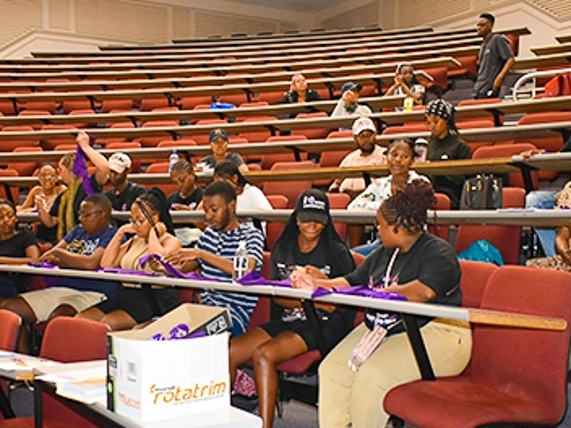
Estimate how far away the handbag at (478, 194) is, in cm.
375.6
